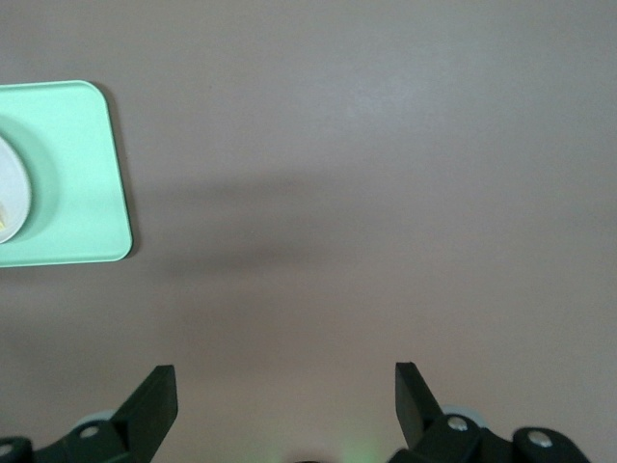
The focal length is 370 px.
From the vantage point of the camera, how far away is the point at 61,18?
1.659ft

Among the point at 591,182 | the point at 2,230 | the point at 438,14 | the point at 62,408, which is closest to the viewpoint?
the point at 438,14

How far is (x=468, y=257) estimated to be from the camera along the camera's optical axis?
1.887 ft

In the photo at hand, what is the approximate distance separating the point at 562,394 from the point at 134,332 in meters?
0.739

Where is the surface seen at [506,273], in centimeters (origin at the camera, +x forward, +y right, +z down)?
(58.0, 30.6, 6.3)

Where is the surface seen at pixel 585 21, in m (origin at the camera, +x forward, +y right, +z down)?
(0.487, 0.361, -0.278)

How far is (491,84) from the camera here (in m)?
0.510

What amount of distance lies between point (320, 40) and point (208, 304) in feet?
1.416

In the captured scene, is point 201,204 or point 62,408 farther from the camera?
point 62,408

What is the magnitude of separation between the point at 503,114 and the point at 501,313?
1.015 feet

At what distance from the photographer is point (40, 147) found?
54.5 cm

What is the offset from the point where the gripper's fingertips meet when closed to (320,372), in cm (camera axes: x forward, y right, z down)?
(47.3, 2.7, 17.9)

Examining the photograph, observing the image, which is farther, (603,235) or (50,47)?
(603,235)

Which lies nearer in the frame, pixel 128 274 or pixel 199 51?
pixel 199 51

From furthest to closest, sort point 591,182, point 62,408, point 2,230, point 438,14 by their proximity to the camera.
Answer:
point 62,408 > point 2,230 > point 591,182 > point 438,14

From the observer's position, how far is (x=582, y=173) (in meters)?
0.537

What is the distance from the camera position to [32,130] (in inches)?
21.23

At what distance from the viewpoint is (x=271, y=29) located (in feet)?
1.644

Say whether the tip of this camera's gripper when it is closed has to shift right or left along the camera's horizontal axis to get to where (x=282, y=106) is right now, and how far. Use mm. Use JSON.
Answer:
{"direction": "left", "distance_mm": 29}

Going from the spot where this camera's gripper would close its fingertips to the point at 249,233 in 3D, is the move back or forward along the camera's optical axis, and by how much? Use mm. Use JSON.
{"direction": "forward", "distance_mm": 413}

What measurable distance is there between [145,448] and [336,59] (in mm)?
503

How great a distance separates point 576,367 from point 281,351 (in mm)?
495

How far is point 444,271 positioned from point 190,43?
0.499 meters

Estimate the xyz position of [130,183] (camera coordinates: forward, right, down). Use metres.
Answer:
(0.562, -0.273, -0.075)

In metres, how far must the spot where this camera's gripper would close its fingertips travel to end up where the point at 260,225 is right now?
0.421

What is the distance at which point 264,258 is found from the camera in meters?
0.587

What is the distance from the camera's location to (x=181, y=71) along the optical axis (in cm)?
51.9
